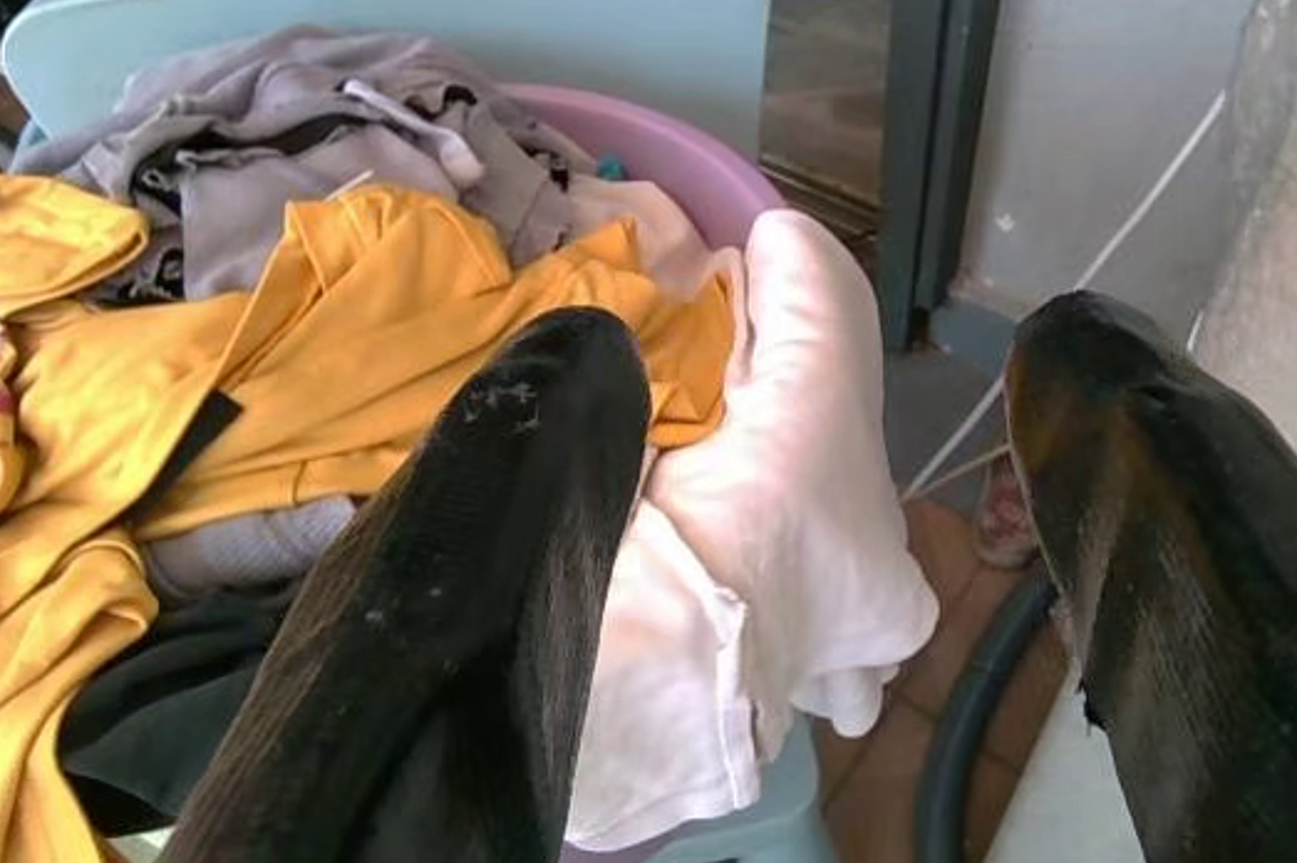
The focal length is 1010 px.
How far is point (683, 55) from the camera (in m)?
0.54
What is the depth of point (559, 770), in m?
0.07
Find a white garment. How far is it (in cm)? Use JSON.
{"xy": [767, 586], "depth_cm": 31.4}
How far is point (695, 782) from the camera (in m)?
0.31
